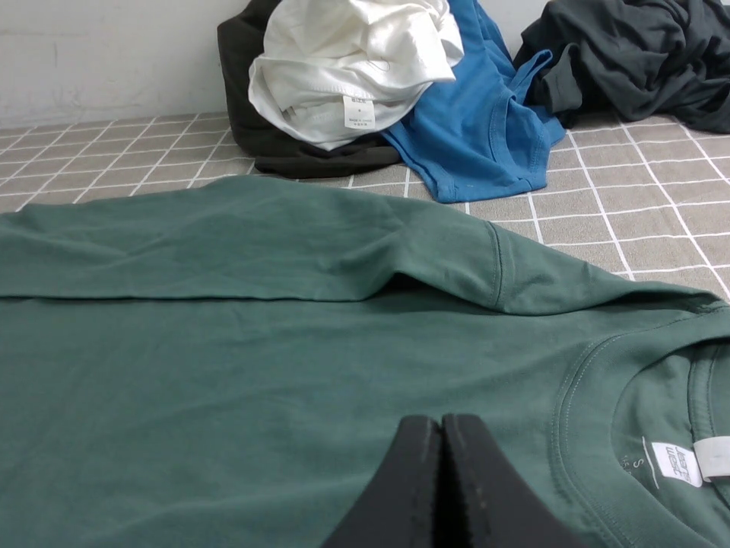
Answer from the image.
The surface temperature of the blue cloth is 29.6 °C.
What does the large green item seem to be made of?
It seems to be made of soft woven or knitted fabric, like cotton.

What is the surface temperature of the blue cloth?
The surface temperature of the blue cloth is 29.6 °C.

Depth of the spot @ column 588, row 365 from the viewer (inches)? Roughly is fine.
I'd say 14 inches.

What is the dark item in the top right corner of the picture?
A crumpled piece of dark cloth

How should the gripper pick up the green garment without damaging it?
Pinch a raised fold gently

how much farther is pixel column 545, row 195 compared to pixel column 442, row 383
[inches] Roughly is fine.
Something like 6 inches.

